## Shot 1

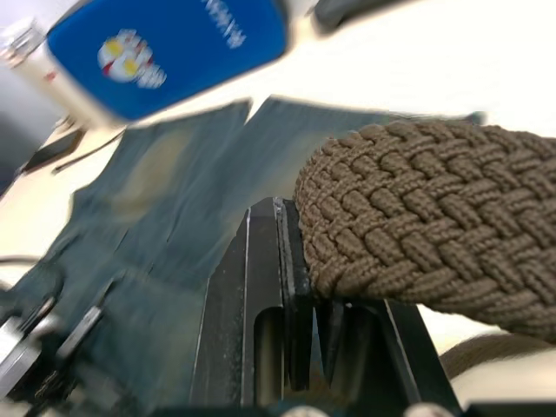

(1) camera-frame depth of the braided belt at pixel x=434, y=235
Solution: Approximately 5.6 cm
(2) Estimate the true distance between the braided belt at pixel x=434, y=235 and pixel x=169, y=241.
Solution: Approximately 35.4 cm
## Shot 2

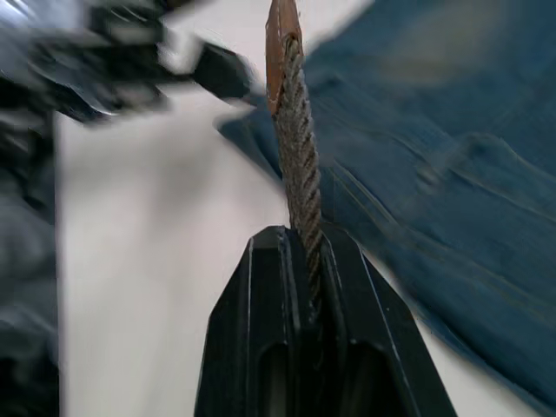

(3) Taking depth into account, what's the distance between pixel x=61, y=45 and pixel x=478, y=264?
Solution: Approximately 25.7 cm
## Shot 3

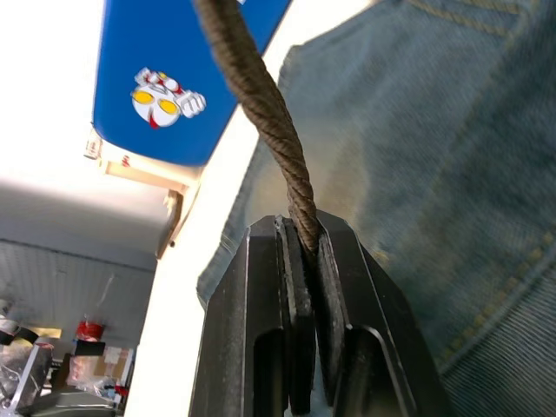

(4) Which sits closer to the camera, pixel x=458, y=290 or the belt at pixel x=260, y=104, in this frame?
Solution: The belt at pixel x=260, y=104
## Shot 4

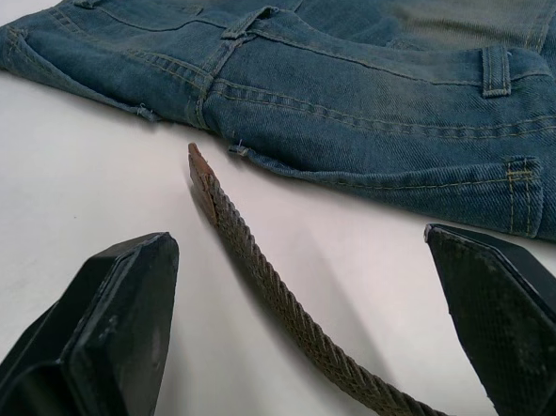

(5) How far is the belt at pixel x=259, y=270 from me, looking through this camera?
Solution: Approximately 14.1 cm
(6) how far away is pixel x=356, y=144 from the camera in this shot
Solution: Approximately 19.3 cm
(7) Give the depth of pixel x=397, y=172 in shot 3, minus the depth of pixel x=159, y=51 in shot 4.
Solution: -8.0 cm
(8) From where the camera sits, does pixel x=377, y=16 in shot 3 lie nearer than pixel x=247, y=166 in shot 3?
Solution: Yes
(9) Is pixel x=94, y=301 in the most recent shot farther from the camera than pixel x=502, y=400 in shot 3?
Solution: No
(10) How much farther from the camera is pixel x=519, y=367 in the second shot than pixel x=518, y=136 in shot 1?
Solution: 10.5 cm
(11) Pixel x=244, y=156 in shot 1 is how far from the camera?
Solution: Approximately 41.7 cm
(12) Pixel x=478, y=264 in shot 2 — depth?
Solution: Approximately 19.7 cm
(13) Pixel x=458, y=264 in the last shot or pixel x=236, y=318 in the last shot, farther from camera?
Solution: Pixel x=236, y=318 in the last shot
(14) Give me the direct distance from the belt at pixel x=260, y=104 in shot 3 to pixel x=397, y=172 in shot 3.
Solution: Approximately 9.8 cm
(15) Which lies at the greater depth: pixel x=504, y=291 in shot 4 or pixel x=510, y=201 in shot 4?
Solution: Pixel x=510, y=201 in shot 4
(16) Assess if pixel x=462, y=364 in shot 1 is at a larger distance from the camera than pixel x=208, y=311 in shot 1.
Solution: Yes
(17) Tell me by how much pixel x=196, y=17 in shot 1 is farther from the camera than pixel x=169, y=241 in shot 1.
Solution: Approximately 12.7 cm
